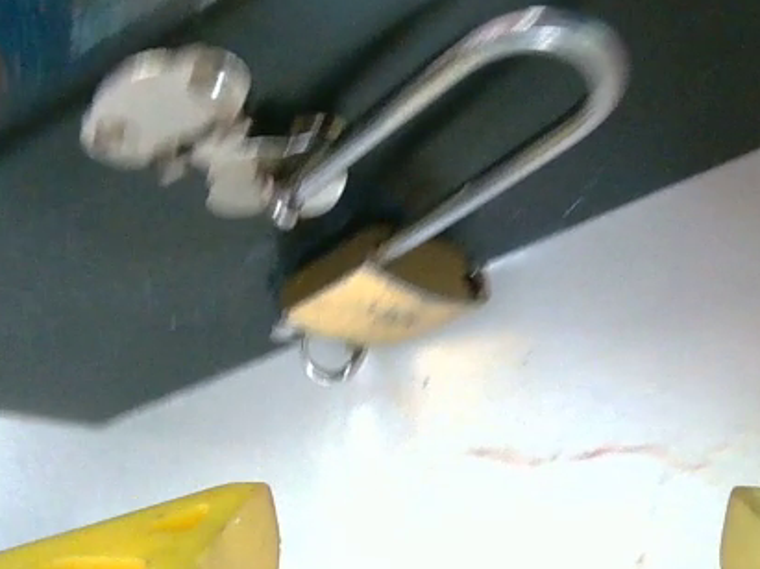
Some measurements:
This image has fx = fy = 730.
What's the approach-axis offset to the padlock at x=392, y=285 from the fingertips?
The axial distance from the jaws to the padlock at x=392, y=285 is 40 mm.
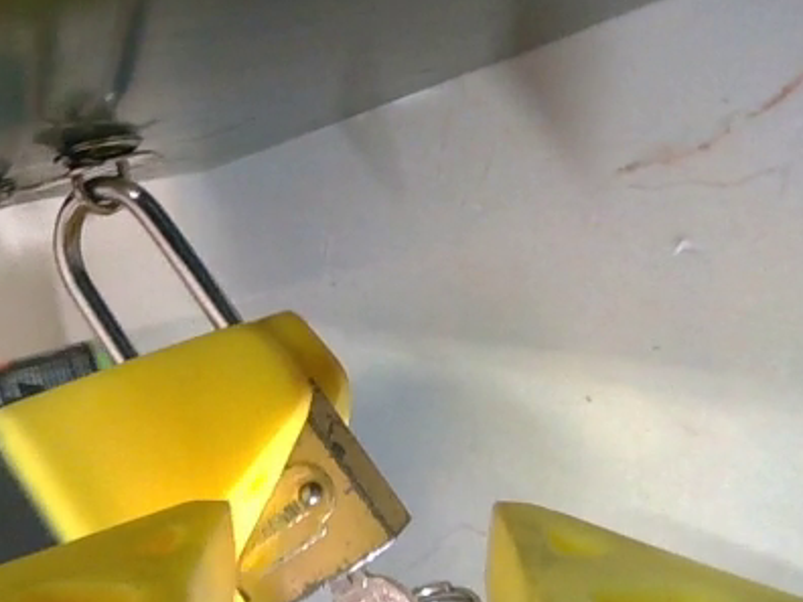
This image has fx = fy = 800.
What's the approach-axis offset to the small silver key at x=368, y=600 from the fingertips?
The axial distance from the jaws to the small silver key at x=368, y=600 is 11 mm.
